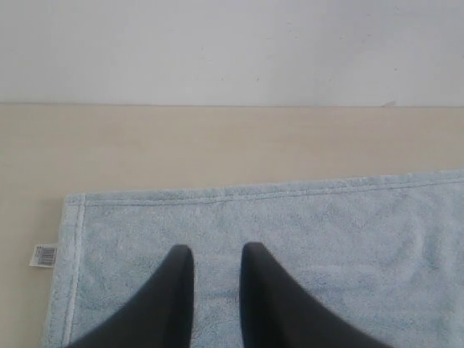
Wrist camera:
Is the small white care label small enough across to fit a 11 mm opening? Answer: No.
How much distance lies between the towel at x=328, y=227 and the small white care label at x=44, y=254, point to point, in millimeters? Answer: 291 mm.
